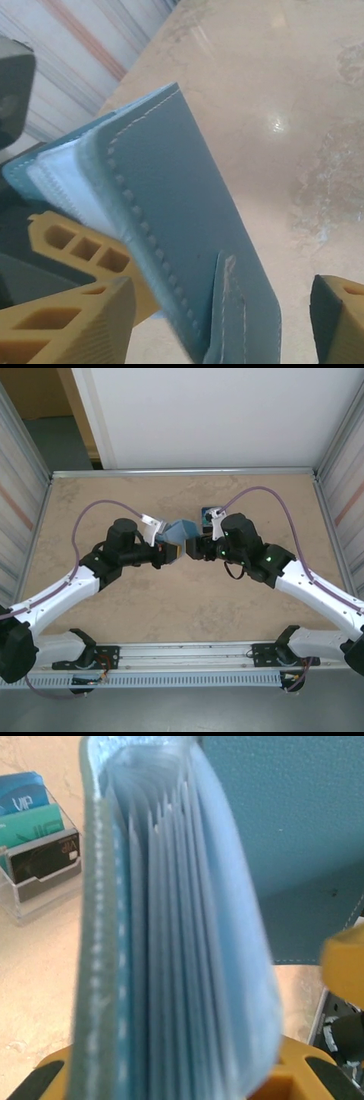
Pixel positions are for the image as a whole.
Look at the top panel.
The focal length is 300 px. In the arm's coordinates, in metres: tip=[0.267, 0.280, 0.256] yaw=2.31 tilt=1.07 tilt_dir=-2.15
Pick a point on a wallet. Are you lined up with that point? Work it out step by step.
Wallet: pixel (179, 222)
Going straight down, the gripper lands at: (333, 340)
Offset right in the picture ≈ -0.008 m
Offset up in the picture ≈ 0.018 m
Picture right, in the arm's axes = (cos(yaw), sin(yaw)) = (cos(2.31), sin(2.31)) = (-0.674, 0.739)
Picture up, in the arm's axes = (-sin(yaw), cos(yaw)) = (-0.739, -0.674)
Move = offset right * picture right + offset up * picture up = -0.008 * (-0.674, 0.739) + 0.018 * (-0.739, -0.674) = (-0.008, -0.018) m
Target = tip + move = (0.267, 0.280) + (-0.008, -0.018) = (0.259, 0.262) m
Length of the move = sqrt((-0.008)^2 + (-0.018)^2) = 0.01970 m
Lined up (within 0.02 m)? 0.01970 < 0.02, so yes
